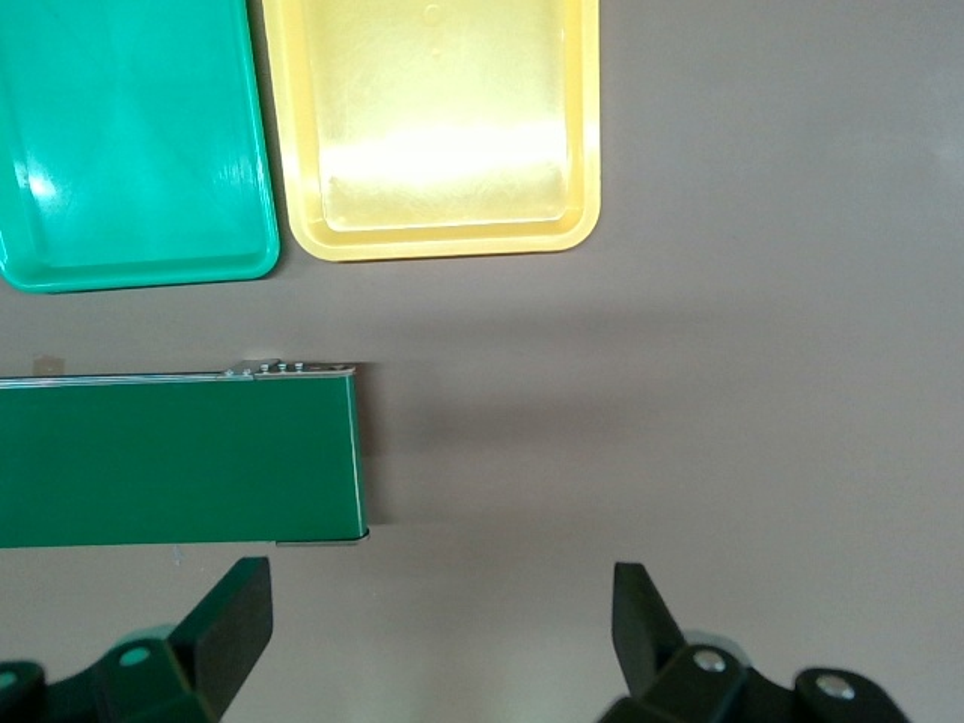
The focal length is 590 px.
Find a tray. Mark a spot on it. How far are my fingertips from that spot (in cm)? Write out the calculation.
Where the fingertips would meet: at (447, 576), depth ≈ 16.4 cm
Tray: at (440, 119), depth ≈ 50.0 cm
Forward = object depth - fingertip depth = 50.0 - 16.4 = 33.6 cm
Right of the fingertips ≈ -2.8 cm
Down from the fingertips ≈ -27.0 cm
Straight-line distance = sqrt(forward^2 + right^2 + down^2) = sqrt(33.6^2 + (-2.8)^2 + (-27.0)^2) = 43.2 cm
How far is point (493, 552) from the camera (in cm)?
59.3
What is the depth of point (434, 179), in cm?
51.2
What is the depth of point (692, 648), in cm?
11.0
